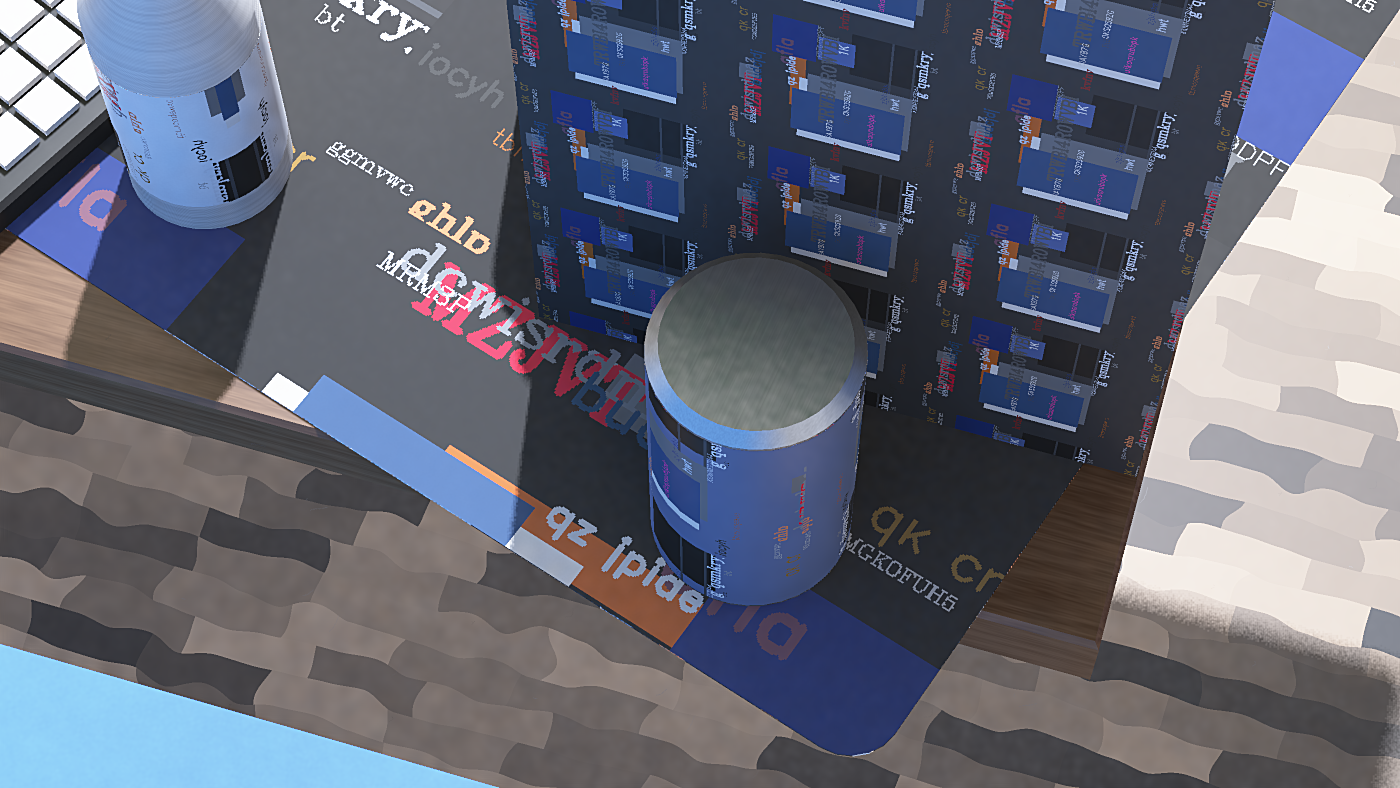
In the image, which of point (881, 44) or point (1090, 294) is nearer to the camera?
point (881, 44)

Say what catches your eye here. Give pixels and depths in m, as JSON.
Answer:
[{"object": "can", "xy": [753, 426], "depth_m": 0.860}]

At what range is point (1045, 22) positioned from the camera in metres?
0.781

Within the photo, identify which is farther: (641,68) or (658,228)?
(658,228)

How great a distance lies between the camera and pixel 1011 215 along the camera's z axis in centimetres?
86.8

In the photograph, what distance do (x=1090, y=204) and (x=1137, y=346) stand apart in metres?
0.077

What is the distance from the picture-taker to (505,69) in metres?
1.063

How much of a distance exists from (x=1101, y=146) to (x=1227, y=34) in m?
0.070

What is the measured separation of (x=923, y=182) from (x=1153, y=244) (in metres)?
0.069

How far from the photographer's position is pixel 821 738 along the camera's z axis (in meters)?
0.945

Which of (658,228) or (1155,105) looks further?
(658,228)

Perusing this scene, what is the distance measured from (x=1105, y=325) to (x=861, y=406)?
0.081m

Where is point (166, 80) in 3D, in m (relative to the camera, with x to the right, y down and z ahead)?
(-0.170, -0.100, 0.950)

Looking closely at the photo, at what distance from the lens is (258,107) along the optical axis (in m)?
0.990

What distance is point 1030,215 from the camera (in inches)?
34.07

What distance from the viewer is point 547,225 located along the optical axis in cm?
95.7

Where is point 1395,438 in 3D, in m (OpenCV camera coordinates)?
(0.416, 0.027, 1.779)

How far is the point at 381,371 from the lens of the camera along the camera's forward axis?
1.006 meters
